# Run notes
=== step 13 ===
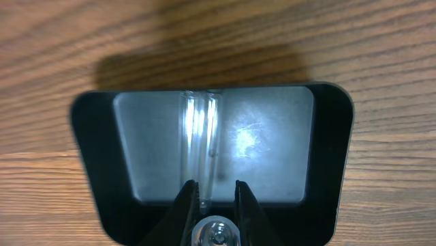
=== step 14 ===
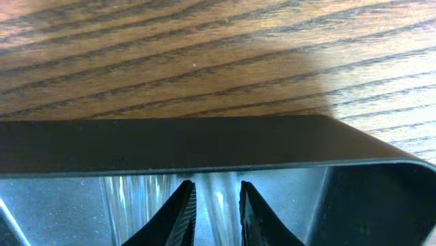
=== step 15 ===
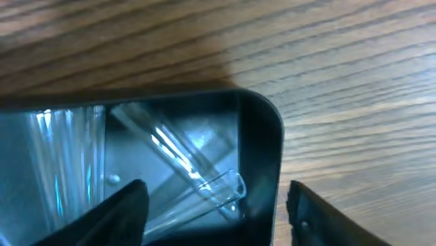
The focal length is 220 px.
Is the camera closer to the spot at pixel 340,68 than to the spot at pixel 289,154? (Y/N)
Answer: Y
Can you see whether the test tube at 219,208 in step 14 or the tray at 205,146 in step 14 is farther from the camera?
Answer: test tube
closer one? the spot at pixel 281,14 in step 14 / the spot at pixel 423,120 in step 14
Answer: spot at pixel 281,14 in step 14
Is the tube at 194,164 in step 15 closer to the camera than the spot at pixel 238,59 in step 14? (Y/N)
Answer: N
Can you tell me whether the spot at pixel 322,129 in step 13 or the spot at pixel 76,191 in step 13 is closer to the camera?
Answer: spot at pixel 322,129 in step 13
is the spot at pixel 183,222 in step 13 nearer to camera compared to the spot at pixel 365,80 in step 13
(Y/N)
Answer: Y
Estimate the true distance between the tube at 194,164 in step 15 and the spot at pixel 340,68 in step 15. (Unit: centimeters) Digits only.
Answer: 10.5
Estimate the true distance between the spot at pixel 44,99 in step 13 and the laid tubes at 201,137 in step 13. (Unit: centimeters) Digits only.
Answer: 14.1
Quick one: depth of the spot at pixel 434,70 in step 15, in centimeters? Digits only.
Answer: 13.9
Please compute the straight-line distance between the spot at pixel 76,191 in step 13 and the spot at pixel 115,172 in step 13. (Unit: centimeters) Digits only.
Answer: 7.1
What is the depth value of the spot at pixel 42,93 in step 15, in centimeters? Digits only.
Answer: 11.2
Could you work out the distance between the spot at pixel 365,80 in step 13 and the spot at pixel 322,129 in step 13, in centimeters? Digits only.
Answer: 4.8
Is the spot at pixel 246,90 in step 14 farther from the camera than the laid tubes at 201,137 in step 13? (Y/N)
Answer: N
